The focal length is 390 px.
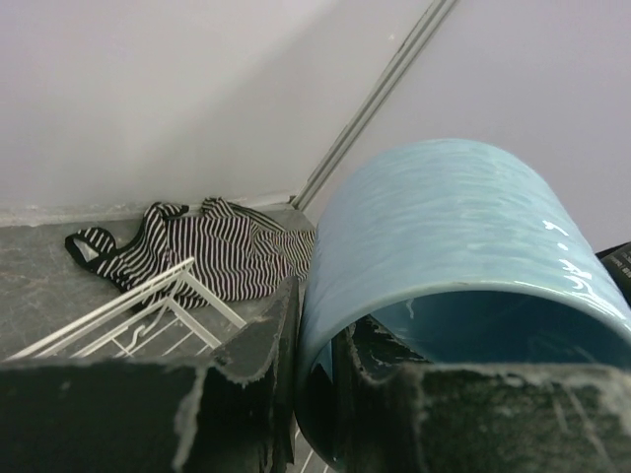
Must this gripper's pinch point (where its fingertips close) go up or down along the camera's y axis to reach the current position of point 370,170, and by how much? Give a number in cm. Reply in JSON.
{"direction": "up", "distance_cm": 4.2}

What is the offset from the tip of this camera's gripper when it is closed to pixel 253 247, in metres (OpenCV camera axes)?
(-0.127, 0.004, 0.588)

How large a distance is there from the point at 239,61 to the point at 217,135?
0.428 ft

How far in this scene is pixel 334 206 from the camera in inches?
5.37

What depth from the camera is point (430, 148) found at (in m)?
0.130

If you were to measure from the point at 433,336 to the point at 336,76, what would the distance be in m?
0.674

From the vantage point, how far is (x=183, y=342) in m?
0.524

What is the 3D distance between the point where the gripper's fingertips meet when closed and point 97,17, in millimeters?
427

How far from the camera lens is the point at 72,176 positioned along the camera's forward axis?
514mm

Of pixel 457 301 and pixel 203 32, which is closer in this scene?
pixel 457 301

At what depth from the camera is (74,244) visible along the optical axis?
0.526 meters

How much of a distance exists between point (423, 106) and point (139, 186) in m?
0.593

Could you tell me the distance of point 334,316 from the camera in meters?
0.092

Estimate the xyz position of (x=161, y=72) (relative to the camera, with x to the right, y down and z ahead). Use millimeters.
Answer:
(-206, -210, 490)

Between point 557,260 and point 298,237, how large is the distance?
78.2 cm

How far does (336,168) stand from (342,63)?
0.961 feet

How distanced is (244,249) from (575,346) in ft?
2.058

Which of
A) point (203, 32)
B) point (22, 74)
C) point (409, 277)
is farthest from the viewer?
point (203, 32)

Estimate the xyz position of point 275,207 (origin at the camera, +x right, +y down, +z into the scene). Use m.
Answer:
(-0.112, -0.069, 0.942)

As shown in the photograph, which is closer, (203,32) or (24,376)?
(24,376)

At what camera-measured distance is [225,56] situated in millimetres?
535

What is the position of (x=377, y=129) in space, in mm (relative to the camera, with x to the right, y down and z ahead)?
(129, -248, 897)

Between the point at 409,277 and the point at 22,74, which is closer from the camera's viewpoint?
the point at 409,277

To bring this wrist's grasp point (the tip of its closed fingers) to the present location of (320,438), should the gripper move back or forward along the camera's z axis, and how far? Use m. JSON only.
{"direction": "back", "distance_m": 0.045}

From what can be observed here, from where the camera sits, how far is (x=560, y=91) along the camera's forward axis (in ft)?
2.259

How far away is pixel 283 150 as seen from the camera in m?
0.807

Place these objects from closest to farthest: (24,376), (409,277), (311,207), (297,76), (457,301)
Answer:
(24,376) < (409,277) < (457,301) < (297,76) < (311,207)
